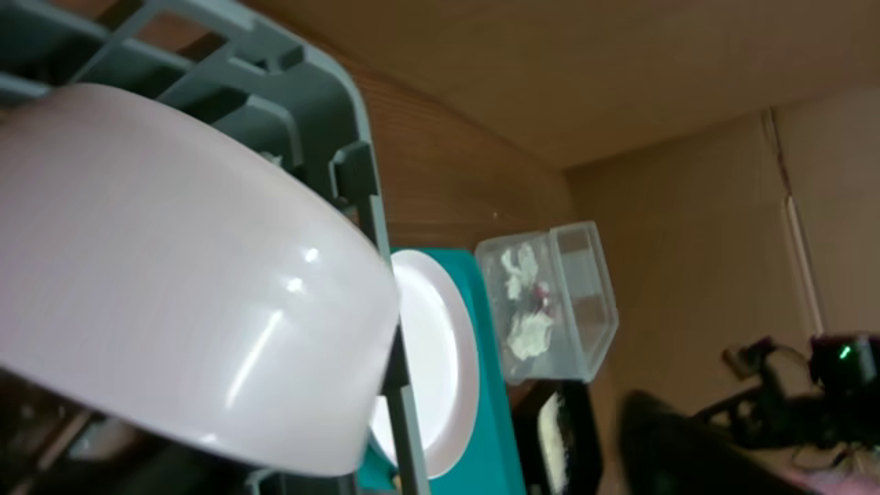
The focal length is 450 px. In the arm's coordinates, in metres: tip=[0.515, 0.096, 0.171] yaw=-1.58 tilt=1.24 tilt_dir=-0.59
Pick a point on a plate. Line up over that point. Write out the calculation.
Plate: at (437, 329)
Going straight down, the gripper lands at: (72, 429)
Offset right in the picture ≈ 0.281 m
Offset up in the picture ≈ 0.111 m
Picture right, in the arm's axes = (cos(yaw), sin(yaw)) = (cos(-1.58), sin(-1.58)) = (-0.009, -1.000)
Picture up, in the arm's axes = (-sin(yaw), cos(yaw)) = (1.000, -0.009)
Move = offset right × picture right + offset up × picture up = 0.281 × (-0.009, -1.000) + 0.111 × (1.000, -0.009) = (0.108, -0.282) m
New position = tip + move = (0.515, 0.096) + (0.108, -0.282) = (0.623, -0.186) m
Distance to move = √(0.108² + (-0.282)²) = 0.302 m
Lined up before moving (within 0.02 m)? 0.302 ≥ 0.02, so no
